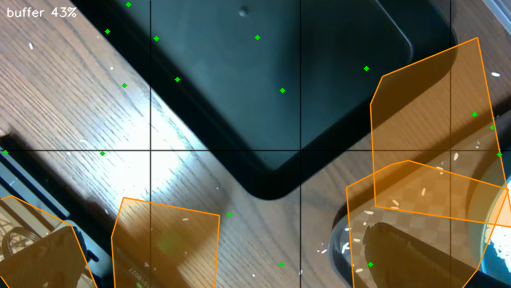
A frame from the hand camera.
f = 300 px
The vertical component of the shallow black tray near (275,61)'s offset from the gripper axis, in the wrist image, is 0.6 inches up.
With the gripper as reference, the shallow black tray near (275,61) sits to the right.
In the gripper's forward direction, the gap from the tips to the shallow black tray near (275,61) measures 7.4 inches.
